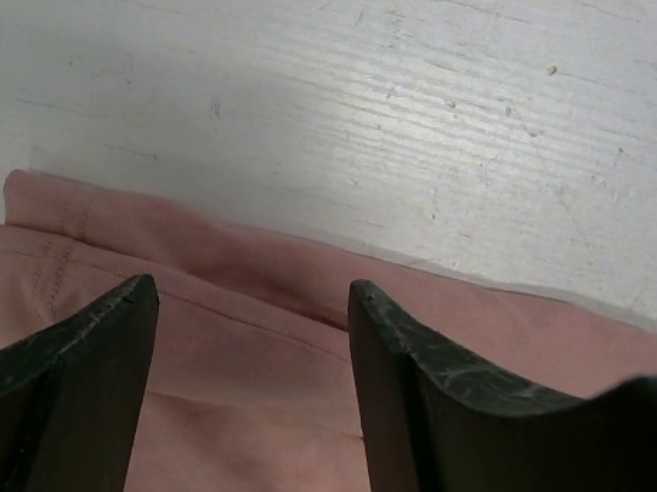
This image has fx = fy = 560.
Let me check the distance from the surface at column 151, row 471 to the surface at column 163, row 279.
0.073 m
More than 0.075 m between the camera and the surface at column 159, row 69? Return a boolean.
True
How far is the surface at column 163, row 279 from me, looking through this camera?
0.176 m
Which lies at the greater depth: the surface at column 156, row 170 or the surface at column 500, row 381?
The surface at column 156, row 170
